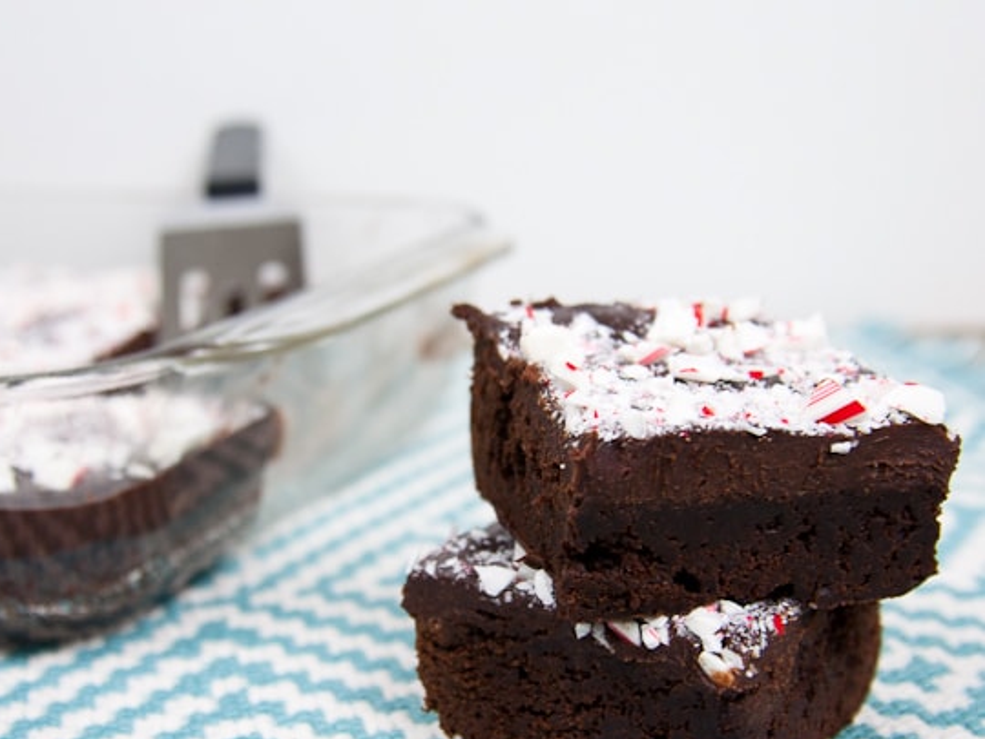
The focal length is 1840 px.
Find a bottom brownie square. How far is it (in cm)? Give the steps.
Position in the image: (633, 683)
Edge pixels: (418, 646), (852, 716)
Size in pixels = √((852 − 418)² + (716 − 646)²) = 440 px
Actual size ≈ 6.2 cm
Depth = focal length × actual size / size in pixels = 1840 × 6.2 / 440 = 25.9 cm
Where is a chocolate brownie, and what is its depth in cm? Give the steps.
Position in the image: (703, 458)
Edge pixels: (473, 411), (940, 506)
Size in pixels = √((940 − 473)² + (506 − 411)²) = 477 px
Actual size ≈ 6.5 cm
Depth = focal length × actual size / size in pixels = 1840 × 6.5 / 477 = 25.1 cm
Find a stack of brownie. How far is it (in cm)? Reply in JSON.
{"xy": [672, 548], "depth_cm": 25.2}
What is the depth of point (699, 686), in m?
0.25
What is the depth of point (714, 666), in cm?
24.8
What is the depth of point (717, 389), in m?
0.26
